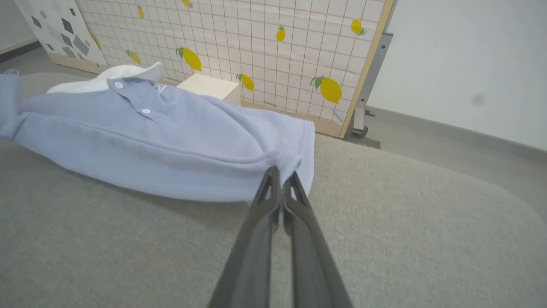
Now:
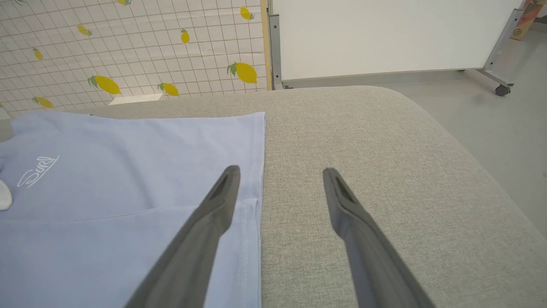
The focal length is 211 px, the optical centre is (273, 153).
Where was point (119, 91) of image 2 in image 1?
[200, 69]
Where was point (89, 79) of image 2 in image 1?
[177, 49]
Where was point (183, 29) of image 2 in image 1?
[281, 26]
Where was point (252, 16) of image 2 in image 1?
[363, 32]
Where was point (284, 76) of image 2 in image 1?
[369, 101]
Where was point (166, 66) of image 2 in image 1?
[250, 58]
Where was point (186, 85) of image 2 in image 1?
[263, 83]
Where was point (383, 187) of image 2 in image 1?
out of view
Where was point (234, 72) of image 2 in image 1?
[317, 86]
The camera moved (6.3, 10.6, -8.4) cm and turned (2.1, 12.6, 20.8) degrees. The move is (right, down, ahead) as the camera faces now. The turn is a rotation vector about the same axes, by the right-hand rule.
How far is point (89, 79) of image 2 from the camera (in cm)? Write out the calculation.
Same point in image 1: (177, 49)
Lens distortion: too large to triangulate
Depth ≈ 85.5 cm
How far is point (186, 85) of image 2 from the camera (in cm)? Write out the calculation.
Same point in image 1: (263, 83)
Lens distortion: small
Without the rotation = (263, 83) rotated by (-2.1, -12.6, -20.8) degrees = (192, 105)
Disparity in y = 105 − 85 = 20 px
Pixels from centre = 105 − 153 = -48 px
Depth = (focal length × move down − pixels from centre × move ahead) / disparity = (211 × 10.6 − (-48) × (-8.4)) / 20 = (2236.6 − 403.2) / 20 = 1833.4 / 20 = 91.7 cm
